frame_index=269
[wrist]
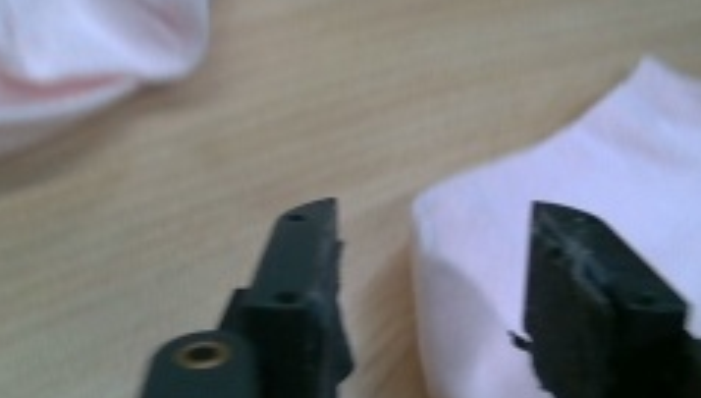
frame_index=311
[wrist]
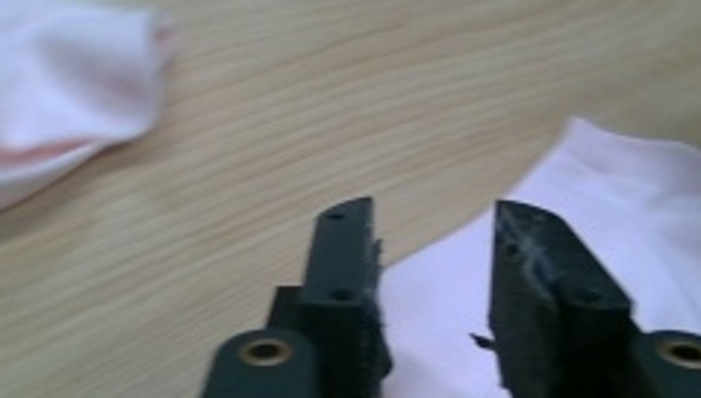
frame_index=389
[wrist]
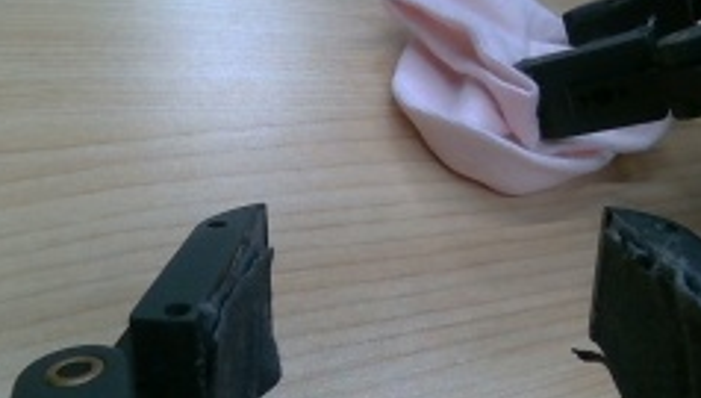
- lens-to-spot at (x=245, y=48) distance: 194 mm
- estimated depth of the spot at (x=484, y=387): 133 mm
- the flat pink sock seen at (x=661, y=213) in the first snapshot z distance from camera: 180 mm
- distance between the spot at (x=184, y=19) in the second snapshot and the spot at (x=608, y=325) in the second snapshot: 231 mm
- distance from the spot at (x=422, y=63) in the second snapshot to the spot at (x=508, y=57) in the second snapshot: 44 mm
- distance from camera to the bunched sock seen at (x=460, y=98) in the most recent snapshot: 191 mm
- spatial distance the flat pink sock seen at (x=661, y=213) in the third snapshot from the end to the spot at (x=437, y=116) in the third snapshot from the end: 70 mm
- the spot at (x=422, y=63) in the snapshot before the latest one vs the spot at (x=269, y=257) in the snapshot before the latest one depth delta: 89 mm
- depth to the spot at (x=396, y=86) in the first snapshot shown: 197 mm
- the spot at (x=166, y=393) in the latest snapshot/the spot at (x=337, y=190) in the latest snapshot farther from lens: the spot at (x=337, y=190) in the latest snapshot
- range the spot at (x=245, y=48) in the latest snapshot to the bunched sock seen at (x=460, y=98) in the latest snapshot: 65 mm
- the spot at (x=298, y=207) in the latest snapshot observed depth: 156 mm
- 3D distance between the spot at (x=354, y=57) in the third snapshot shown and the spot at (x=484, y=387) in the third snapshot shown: 115 mm
